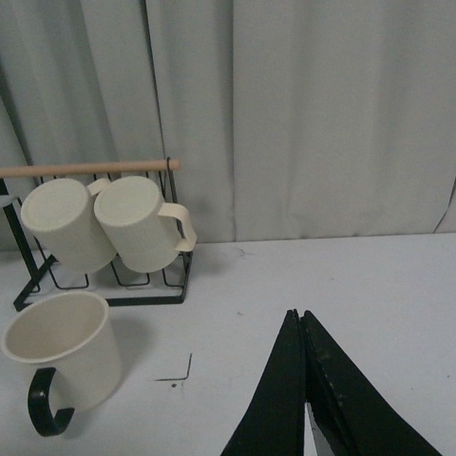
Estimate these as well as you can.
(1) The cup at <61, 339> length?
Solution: Around 4.6 in.
